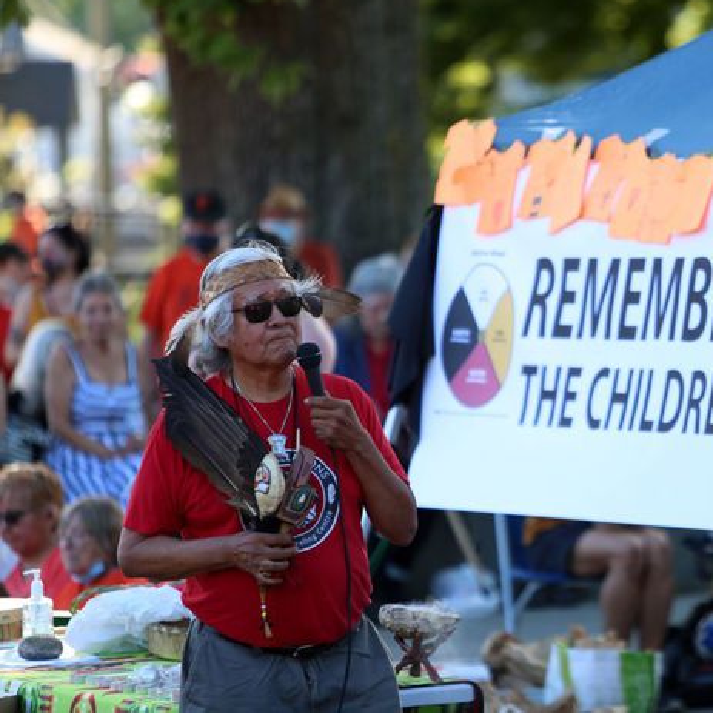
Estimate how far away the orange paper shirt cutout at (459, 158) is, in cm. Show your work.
Edge pixels: (474, 120), (451, 205)
Actual span ~ 32.4 cm
Span in the image = sqrt((474 - 451)**2 + (205 - 120)**2) = 88 px
Focal length ~ 3920 px
Distance = focal length * actual span / span in the image = 3920 * 32.4 / 88 = 1443.3 cm
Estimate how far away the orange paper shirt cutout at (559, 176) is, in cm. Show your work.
Edge pixels: (568, 132), (551, 232)
Actual span ~ 35.0 cm
Span in the image = sqrt((568 - 551)**2 + (232 - 132)**2) = 101 px
Distance = focal length * actual span / span in the image = 3920 * 35.0 / 101 = 1358.4 cm
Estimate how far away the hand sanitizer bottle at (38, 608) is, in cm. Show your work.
Edge pixels: (37, 569), (37, 635)
Actual span ~ 20.3 cm
Span in the image = 635 - 569 = 66 px
Distance = focal length * actual span / span in the image = 3920 * 20.3 / 66 = 1205.7 cm
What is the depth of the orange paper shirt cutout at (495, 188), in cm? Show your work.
Edge pixels: (516, 142), (498, 233)
Actual span ~ 33.1 cm
Span in the image = sqrt((516 - 498)**2 + (233 - 142)**2) = 93 px
Distance = focal length * actual span / span in the image = 3920 * 33.1 / 93 = 1395.2 cm
